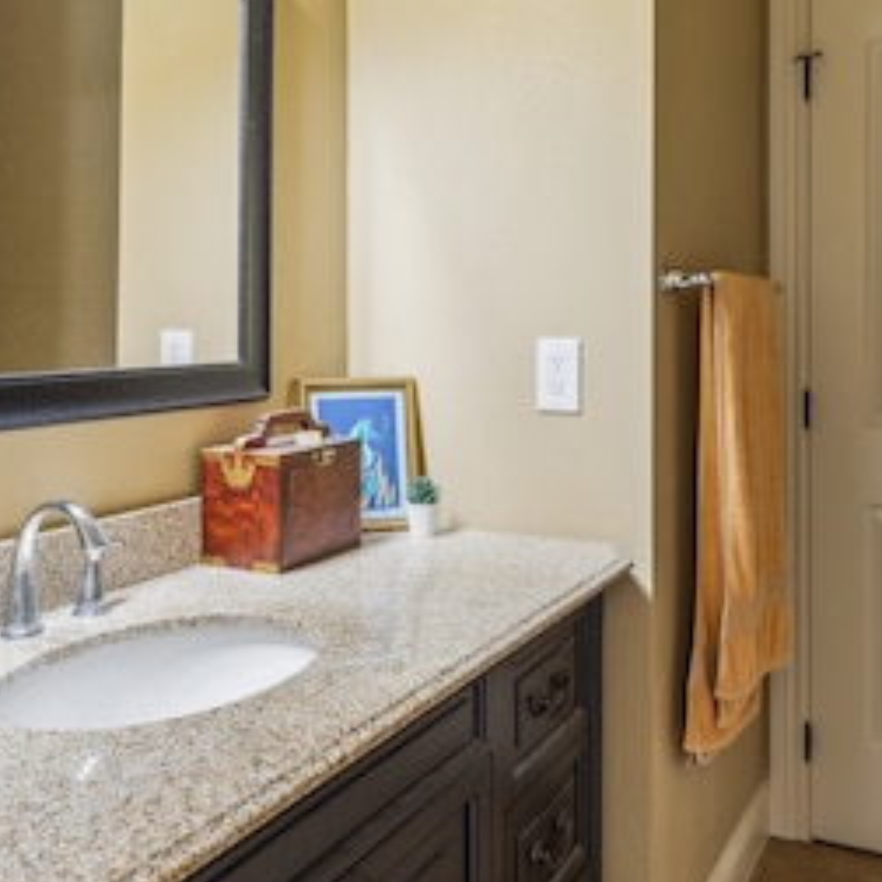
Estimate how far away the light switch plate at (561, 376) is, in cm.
177.3
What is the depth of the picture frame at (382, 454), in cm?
184.3
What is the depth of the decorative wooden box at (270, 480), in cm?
156.5
